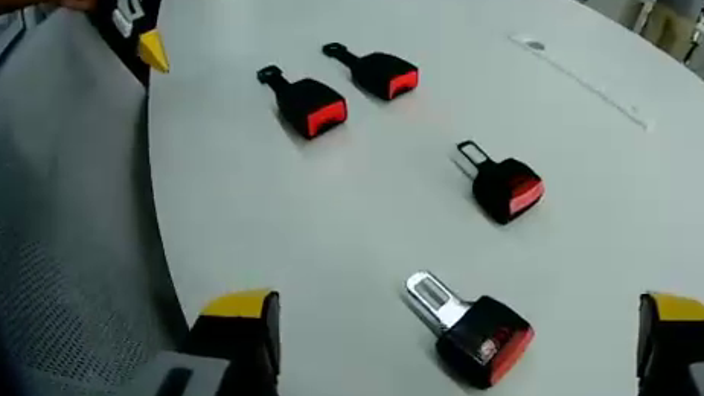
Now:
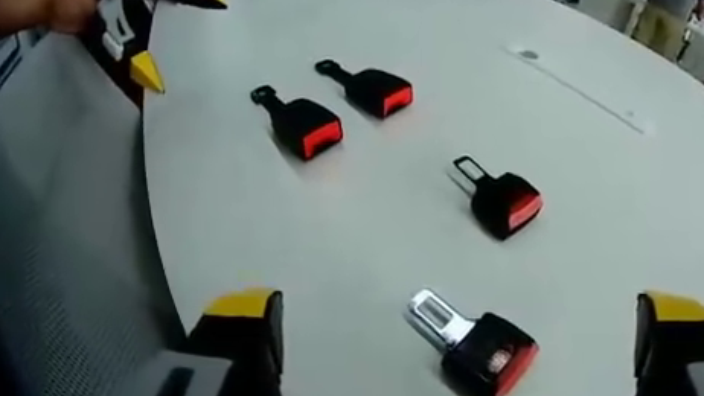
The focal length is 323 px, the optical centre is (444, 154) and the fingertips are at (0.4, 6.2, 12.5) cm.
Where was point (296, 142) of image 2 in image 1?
[300, 120]
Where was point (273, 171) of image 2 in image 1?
[276, 150]
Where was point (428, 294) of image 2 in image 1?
[426, 275]
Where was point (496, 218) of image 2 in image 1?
[497, 203]
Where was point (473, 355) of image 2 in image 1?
[468, 338]
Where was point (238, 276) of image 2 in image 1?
[238, 257]
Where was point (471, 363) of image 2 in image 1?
[466, 345]
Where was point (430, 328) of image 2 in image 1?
[426, 309]
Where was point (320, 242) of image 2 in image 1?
[320, 222]
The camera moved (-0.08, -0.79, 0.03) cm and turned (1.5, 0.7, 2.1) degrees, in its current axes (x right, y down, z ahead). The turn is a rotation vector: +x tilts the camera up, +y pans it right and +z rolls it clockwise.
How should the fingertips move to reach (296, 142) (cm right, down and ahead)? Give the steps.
Same point in image 1: (300, 120)
Lens distortion: small
With the camera's turn undone = (300, 120) rotated by (-1.5, -0.7, -2.1) degrees = (295, 134)
Disparity in y = 134 − 142 = -8 px, too small to triangulate
Estimated depth ≈ 27.2 cm
Right of the camera ≈ -13.5 cm
Down from the camera ≈ -1.1 cm
Offset = (right, down, depth) − fingertips = (-13.5, -1.1, 27.2) − (0.4, 6.2, 12.5) = (-13.9, -7.3, 14.7) cm
Between the fingers? no
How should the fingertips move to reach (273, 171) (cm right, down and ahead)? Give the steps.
Same point in image 1: (276, 150)
Lens distortion: too large to triangulate
Estimated depth ≈ 27.2 cm
Right of the camera ≈ -16.1 cm
Down from the camera ≈ 1.6 cm
Offset = (right, down, depth) − fingertips = (-16.1, 1.6, 27.2) − (0.4, 6.2, 12.5) = (-16.5, -4.6, 14.7) cm
Between the fingers? no
